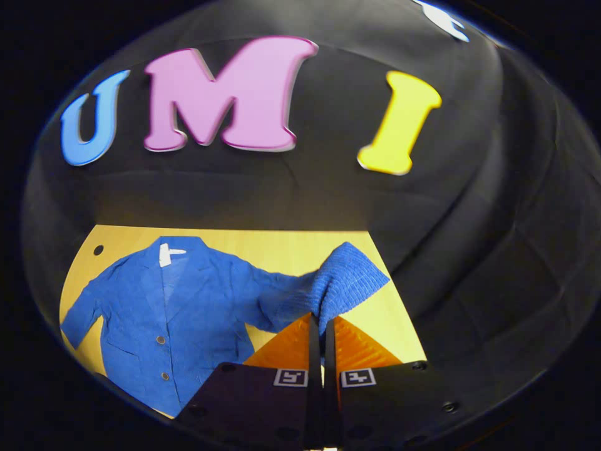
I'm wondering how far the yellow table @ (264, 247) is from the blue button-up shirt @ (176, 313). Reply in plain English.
~0.328 m
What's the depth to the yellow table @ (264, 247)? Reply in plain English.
Around 0.581 m.
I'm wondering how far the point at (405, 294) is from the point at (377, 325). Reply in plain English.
It's about 0.552 m.
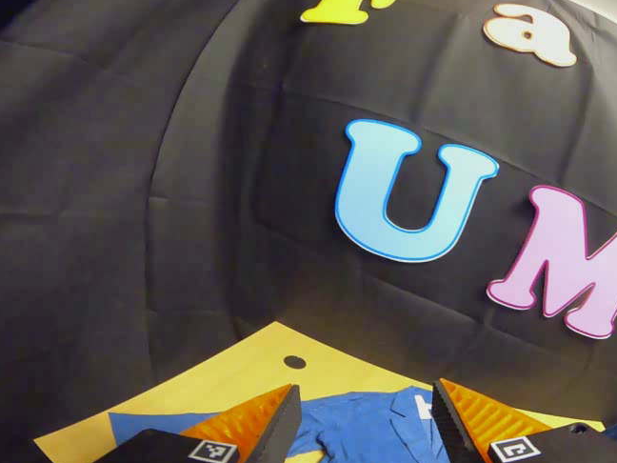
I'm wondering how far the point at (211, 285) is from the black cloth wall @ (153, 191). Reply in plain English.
~0.363 m
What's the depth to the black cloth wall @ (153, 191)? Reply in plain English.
Around 0.728 m.
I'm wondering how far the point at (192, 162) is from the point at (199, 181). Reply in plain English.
It's about 0.063 m.
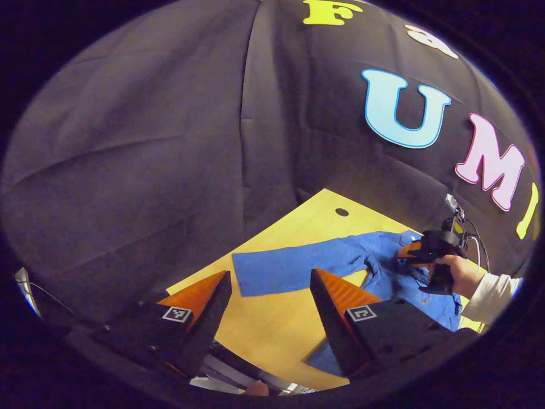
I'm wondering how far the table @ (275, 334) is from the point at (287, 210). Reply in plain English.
~0.809 m
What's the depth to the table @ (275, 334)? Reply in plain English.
Around 0.254 m.
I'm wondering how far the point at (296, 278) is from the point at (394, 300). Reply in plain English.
It's about 0.328 m.
